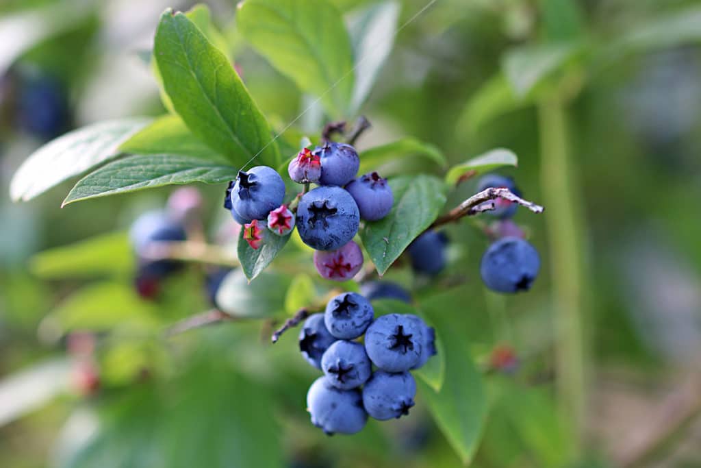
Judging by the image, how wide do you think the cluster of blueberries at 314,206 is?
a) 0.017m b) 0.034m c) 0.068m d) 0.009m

b) 0.034m

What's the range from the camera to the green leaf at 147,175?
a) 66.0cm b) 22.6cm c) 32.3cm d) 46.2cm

b) 22.6cm

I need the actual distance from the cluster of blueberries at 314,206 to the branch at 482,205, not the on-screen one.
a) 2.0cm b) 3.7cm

b) 3.7cm

